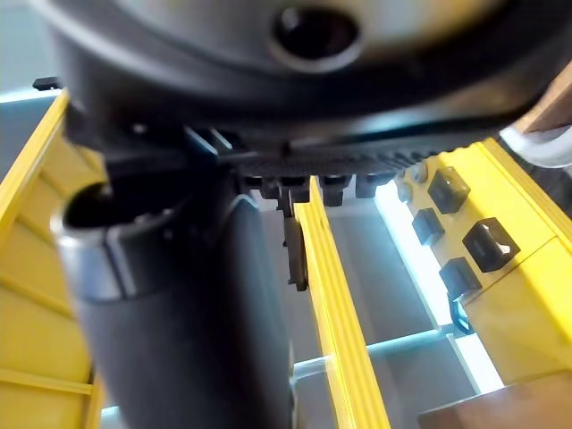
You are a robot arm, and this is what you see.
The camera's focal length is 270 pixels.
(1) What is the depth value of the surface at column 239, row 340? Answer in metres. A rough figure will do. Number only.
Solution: 0.06
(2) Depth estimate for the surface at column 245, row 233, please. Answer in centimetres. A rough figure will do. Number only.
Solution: 6
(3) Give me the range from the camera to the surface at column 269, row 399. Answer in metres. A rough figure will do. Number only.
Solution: 0.07
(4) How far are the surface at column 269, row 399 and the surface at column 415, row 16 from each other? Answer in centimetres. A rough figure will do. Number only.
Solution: 9
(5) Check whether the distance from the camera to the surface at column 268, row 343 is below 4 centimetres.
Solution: no
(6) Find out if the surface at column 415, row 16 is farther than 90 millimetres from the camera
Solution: no
